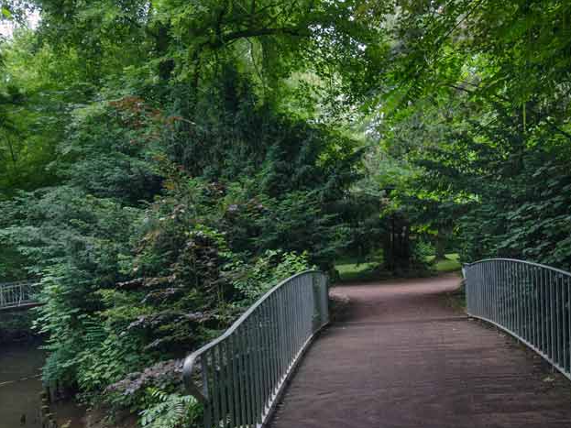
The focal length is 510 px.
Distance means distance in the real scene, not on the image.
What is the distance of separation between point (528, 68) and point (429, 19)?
2.54 metres

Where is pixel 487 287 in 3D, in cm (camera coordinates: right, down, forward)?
(321, 117, 776)

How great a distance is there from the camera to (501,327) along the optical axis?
22.4ft

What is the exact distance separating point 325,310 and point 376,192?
26.5 feet

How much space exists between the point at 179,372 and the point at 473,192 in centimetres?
635

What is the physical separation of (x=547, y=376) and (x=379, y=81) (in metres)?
6.01

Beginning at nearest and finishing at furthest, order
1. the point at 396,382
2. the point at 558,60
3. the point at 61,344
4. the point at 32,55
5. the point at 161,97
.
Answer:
the point at 558,60 → the point at 396,382 → the point at 61,344 → the point at 161,97 → the point at 32,55

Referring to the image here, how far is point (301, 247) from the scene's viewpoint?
10812 millimetres

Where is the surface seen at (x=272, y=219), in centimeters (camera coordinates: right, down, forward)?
(-24, 13, 1045)

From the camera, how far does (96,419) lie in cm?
1019

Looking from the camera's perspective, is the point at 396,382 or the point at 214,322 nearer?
the point at 396,382

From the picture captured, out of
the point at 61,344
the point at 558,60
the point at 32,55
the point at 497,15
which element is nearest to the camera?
the point at 558,60

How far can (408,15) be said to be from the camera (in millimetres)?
8312

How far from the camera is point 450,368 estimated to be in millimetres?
4981

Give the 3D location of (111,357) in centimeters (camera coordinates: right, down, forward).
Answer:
(-328, 275, 967)

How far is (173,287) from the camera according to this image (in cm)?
802

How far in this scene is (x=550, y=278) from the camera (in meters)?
4.86

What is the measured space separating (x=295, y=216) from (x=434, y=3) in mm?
4857

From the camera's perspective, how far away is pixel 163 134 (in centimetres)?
1256

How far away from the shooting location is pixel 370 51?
39.9ft

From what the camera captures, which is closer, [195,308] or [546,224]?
[546,224]

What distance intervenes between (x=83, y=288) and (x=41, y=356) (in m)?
8.37

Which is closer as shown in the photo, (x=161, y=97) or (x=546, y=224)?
(x=546, y=224)
